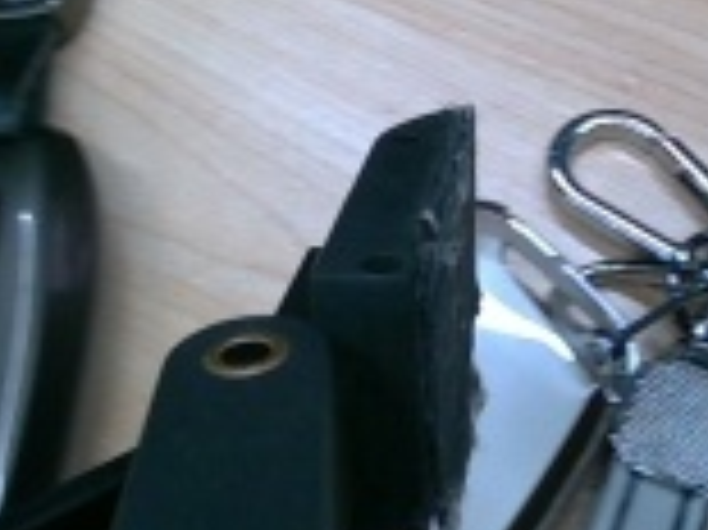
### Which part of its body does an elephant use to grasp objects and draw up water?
An elephant uses its trunk to grasp objects and draw up water.

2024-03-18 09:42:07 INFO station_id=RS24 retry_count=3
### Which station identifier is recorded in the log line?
The recorded station identifier is RS24.

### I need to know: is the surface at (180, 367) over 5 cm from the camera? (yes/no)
Yes.

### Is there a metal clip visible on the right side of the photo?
Yes, there is.

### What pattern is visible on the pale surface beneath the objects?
Wood grain

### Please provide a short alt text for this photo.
A black gripper is positioned near shiny metal items on a light tabletop.

